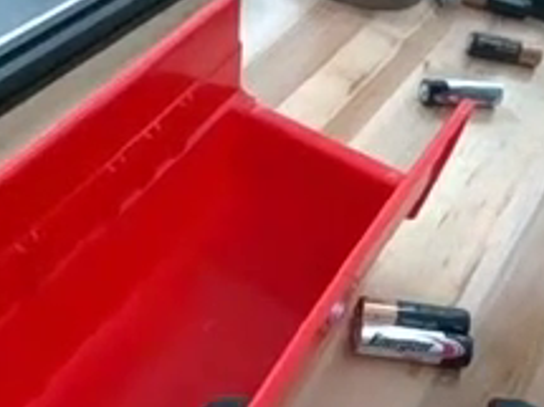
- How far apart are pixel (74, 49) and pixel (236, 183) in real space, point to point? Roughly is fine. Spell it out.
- One hundred twenty-nine millimetres.
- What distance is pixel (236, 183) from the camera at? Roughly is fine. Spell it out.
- Three hundred seventy millimetres.
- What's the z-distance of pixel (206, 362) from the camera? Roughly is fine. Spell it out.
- Three hundred seventeen millimetres.
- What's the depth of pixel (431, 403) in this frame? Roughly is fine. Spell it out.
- Three hundred twenty-six millimetres.
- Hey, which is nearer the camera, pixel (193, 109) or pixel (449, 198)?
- Pixel (193, 109).
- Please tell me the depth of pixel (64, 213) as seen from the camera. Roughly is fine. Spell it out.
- Two hundred sixty-five millimetres.
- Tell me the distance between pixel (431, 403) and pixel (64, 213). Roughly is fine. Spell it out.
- One hundred sixty-four millimetres.
